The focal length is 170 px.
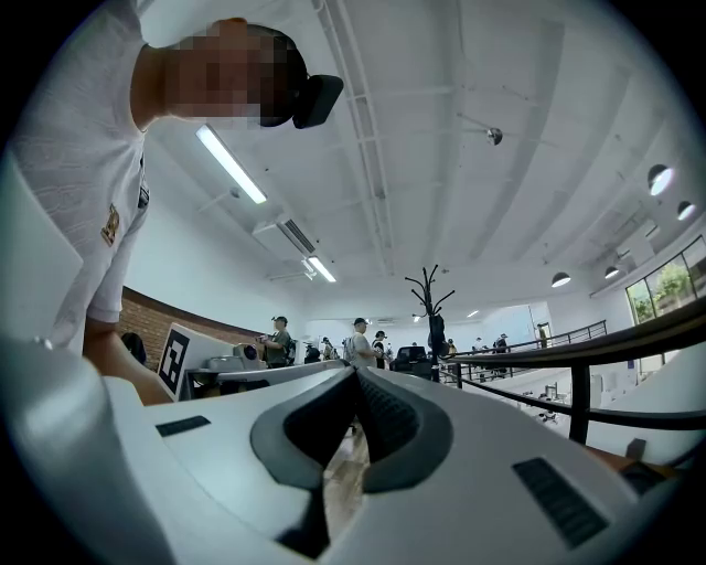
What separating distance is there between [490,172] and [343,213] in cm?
297.3

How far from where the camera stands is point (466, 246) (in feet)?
13.73

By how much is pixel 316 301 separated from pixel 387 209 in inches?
151.30

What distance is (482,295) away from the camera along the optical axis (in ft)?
15.51

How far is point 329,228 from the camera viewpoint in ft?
11.76

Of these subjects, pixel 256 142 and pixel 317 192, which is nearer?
pixel 256 142

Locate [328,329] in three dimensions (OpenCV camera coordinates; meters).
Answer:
(-0.819, 1.457, 5.472)

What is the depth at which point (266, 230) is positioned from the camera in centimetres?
259.1

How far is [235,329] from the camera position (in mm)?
3299

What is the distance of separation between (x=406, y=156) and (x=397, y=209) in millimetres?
1082

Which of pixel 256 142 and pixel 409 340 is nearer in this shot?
pixel 256 142

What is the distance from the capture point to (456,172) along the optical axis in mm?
2248

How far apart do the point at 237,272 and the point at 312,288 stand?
8.718 feet

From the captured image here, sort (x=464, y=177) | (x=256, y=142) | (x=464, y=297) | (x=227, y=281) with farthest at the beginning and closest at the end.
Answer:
(x=464, y=297) > (x=227, y=281) > (x=464, y=177) > (x=256, y=142)

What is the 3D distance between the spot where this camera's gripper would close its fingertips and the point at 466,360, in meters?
1.66

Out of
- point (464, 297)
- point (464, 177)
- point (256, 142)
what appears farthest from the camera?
point (464, 297)

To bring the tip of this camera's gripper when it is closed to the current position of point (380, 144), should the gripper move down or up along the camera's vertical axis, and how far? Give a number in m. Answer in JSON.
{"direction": "up", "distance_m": 2.047}

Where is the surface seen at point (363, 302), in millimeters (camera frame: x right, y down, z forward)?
(351, 547, 5352)

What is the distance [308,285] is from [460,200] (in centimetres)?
495.2

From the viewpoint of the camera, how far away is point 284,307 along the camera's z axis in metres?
4.82

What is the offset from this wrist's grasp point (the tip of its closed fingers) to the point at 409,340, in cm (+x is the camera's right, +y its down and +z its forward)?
(182.6, 167.9, 491.7)

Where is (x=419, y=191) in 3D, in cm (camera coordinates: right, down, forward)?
(127.3, -179.5, 279.8)

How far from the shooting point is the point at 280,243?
2.93 meters

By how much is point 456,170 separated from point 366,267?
336.3cm

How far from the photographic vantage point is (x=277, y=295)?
15.046 ft

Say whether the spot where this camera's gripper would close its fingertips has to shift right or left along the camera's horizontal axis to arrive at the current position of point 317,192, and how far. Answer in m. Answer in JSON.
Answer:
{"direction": "left", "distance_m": 0.634}
